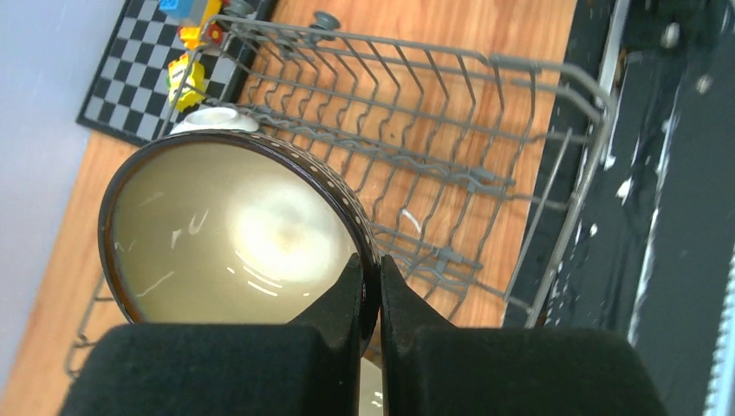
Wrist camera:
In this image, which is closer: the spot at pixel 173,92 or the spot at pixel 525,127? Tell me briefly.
The spot at pixel 525,127.
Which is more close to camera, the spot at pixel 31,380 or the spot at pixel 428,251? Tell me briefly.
Looks like the spot at pixel 428,251.
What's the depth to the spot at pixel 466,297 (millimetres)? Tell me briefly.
Roughly 356 millimetres from the viewpoint.
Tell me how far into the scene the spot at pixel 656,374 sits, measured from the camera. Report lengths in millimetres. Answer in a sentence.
The depth is 289 millimetres.
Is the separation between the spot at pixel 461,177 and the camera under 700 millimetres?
yes
